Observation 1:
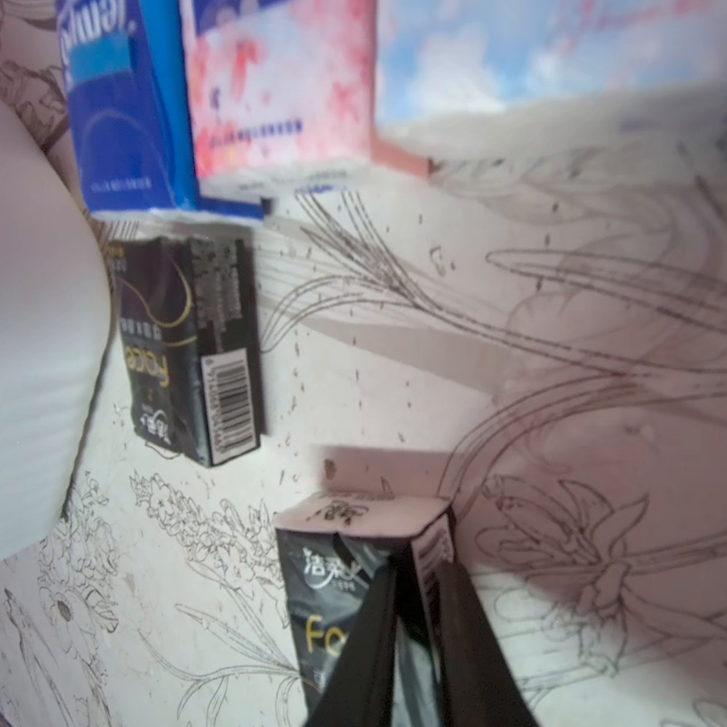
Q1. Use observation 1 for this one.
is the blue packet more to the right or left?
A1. left

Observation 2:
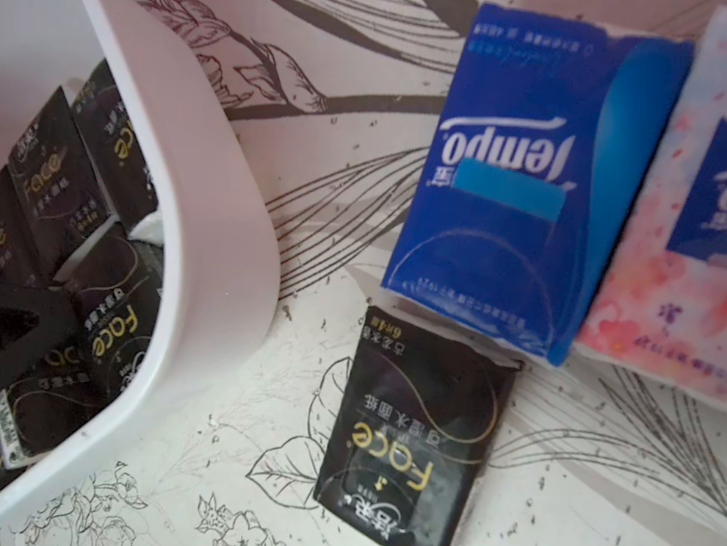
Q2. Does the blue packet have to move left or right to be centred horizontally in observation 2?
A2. left

